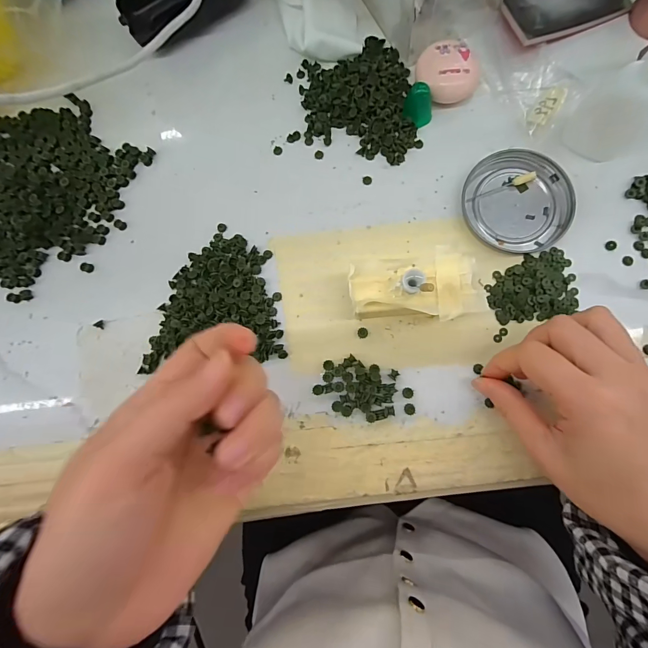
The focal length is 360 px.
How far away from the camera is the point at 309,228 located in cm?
28.5

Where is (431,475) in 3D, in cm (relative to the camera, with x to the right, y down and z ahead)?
(7.6, 10.4, 25.4)

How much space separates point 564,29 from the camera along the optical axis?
26.5 centimetres

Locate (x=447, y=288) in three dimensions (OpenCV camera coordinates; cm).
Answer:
(8.2, -2.4, 23.2)

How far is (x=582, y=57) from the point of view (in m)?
0.267

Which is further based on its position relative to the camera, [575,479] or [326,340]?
[326,340]

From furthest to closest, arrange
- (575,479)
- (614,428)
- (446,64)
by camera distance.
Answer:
(446,64), (575,479), (614,428)

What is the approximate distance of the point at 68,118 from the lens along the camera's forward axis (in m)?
0.314

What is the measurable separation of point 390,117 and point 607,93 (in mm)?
144

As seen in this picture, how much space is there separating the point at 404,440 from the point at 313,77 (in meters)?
0.296

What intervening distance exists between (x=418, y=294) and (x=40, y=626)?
22.4cm

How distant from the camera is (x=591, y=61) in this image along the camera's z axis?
10.46 inches

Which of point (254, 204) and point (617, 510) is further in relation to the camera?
point (254, 204)

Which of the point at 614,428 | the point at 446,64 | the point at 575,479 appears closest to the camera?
the point at 614,428

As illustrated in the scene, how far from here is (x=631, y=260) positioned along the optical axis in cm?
24.8

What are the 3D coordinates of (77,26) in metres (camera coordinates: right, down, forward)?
(-0.223, -0.271, 0.333)

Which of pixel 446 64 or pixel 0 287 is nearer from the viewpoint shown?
pixel 446 64

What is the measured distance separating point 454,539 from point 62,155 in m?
0.477

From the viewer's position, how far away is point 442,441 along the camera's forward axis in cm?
25.6

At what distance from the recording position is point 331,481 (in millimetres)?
264

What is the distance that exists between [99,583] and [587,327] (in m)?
0.258

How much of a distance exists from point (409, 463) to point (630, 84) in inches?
11.07

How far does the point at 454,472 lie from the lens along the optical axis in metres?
0.253
